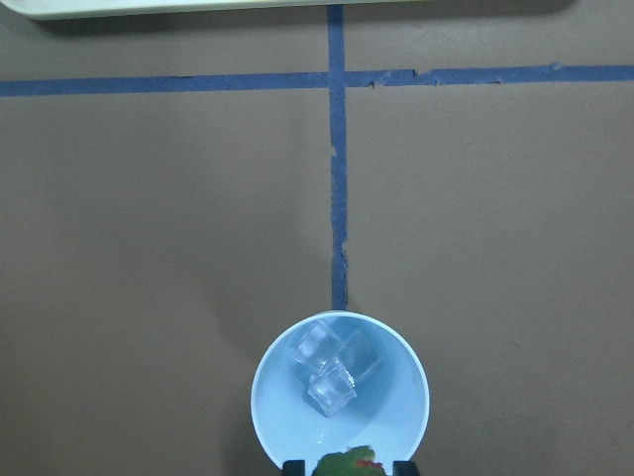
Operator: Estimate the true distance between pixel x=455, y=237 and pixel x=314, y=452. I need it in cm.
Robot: 14.7 cm.
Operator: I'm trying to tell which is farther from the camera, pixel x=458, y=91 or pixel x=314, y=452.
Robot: Pixel x=458, y=91.
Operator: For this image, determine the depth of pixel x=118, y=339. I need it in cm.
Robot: 28.4 cm.
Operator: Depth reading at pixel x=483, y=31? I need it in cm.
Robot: 28.3 cm.
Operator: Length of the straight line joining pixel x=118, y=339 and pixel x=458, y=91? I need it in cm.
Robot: 25.9 cm.
